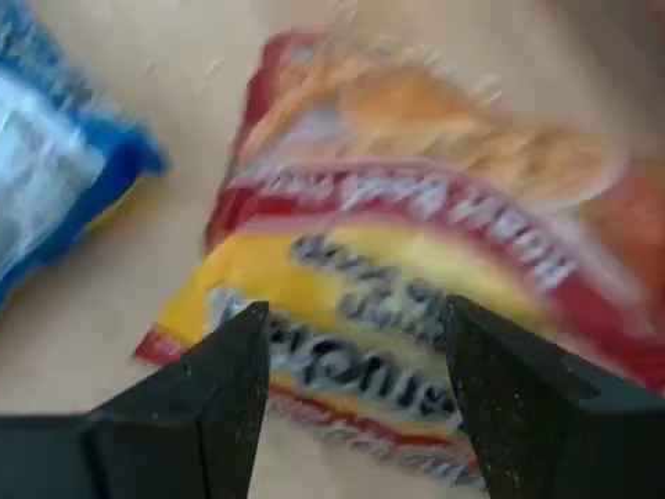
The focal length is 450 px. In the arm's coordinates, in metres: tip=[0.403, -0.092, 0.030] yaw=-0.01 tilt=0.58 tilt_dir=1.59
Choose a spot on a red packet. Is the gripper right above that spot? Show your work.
Red packet: at (426, 264)
Going straight down, the gripper lands at: (356, 327)
Error right in the picture ≈ 0.018 m
Error up in the picture ≈ 0.015 m
Picture right, in the arm's axes = (cos(yaw), sin(yaw)) = (cos(-0.01), sin(-0.01)) = (1.000, -0.010)
Picture up, in the arm's axes = (-sin(yaw), cos(yaw)) = (0.010, 1.000)
Move = error right · picture right + error up · picture up = 0.018 · (1.000, -0.010) + 0.015 · (0.010, 1.000) = (0.018, 0.015) m
Goal = tip + move = (0.403, -0.092) + (0.018, 0.015) = (0.421, -0.077) m
Distance to move = √(0.018² + 0.015²) = 0.023 m
Lined up (within 0.02 m)? 0.023 ≥ 0.02, so no
